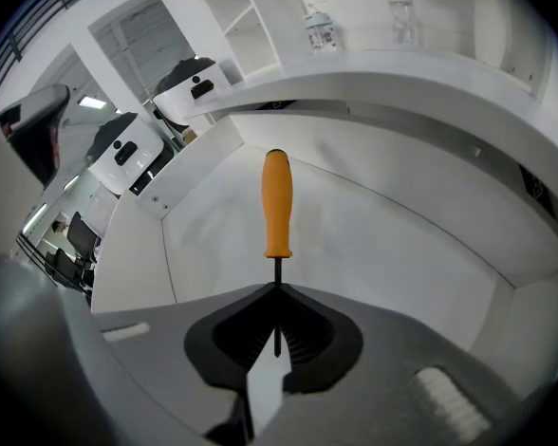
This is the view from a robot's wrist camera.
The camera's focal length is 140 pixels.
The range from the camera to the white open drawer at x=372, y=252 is 121 millimetres.
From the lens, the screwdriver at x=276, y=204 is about 111 millimetres away.
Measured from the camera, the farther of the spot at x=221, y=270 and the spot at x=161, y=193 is the spot at x=161, y=193.
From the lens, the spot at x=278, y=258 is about 111 millimetres away.
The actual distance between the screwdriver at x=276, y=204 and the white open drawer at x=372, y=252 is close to 101 millimetres.
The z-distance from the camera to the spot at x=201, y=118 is 289 millimetres.
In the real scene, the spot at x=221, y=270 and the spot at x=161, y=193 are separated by 243 millimetres, point to point.
